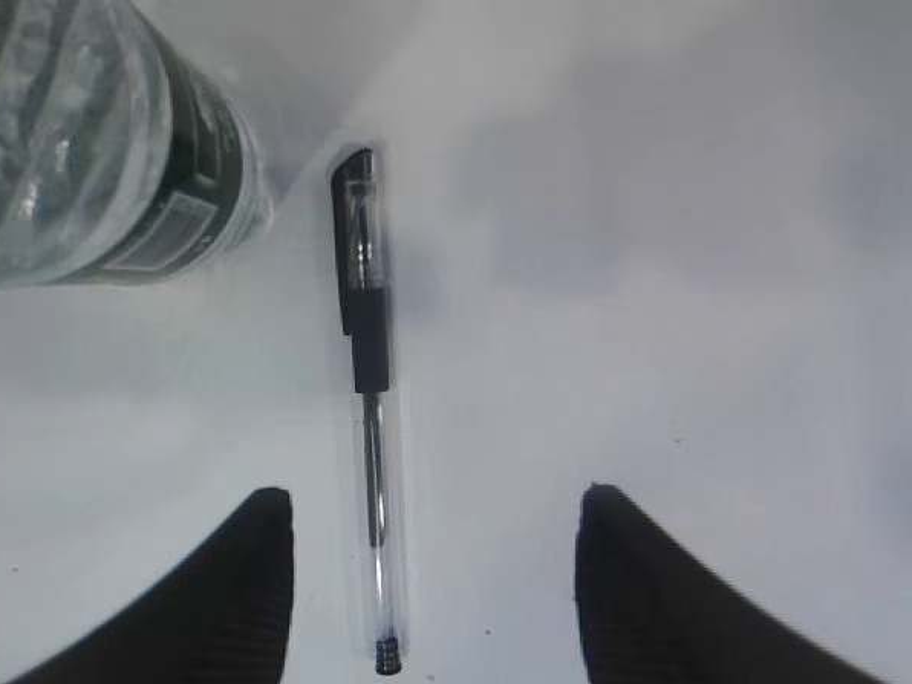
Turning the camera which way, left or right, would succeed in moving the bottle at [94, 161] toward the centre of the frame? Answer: left
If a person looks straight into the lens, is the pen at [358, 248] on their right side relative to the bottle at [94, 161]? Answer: no
